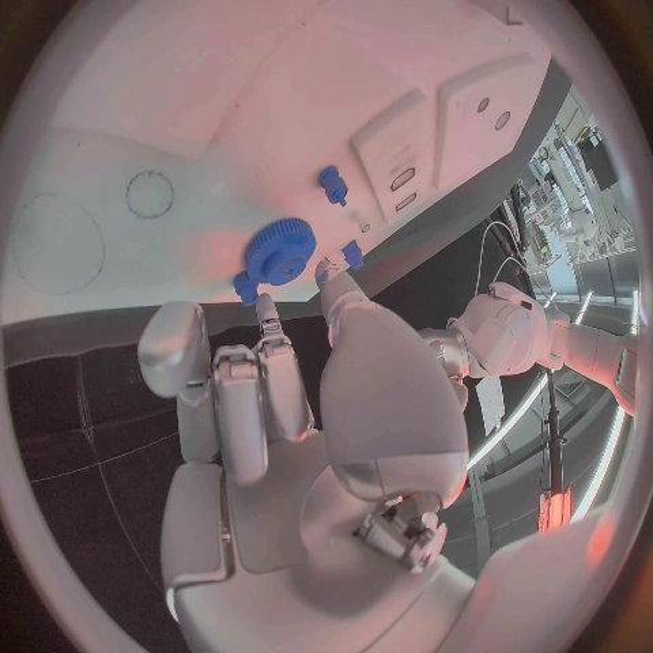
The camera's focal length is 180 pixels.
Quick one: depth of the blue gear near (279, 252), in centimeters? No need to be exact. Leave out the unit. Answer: 13
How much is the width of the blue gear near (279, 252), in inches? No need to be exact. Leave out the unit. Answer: 2
